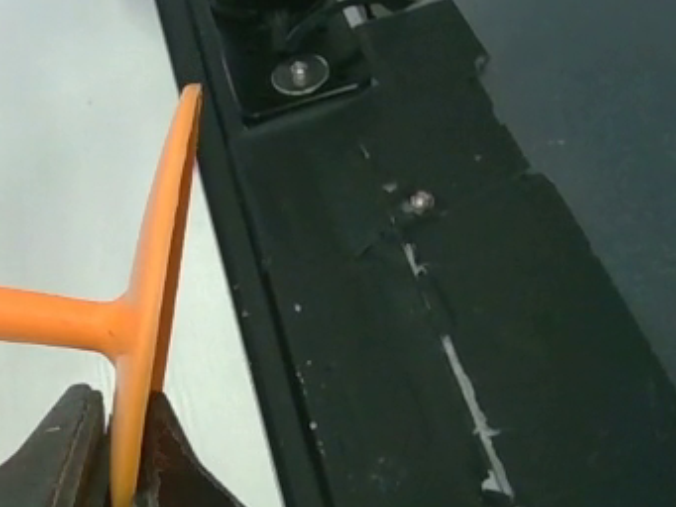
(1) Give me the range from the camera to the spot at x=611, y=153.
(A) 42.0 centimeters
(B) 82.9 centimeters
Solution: A
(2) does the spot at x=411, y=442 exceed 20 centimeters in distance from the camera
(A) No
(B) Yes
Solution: B
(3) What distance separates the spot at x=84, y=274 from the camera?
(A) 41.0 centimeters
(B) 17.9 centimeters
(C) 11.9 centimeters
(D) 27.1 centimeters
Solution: A
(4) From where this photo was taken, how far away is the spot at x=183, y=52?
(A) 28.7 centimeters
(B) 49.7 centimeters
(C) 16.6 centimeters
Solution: B
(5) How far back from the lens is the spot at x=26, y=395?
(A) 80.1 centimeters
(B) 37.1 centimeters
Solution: B
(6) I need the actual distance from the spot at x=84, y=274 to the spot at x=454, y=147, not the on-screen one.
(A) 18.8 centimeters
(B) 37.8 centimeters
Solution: A
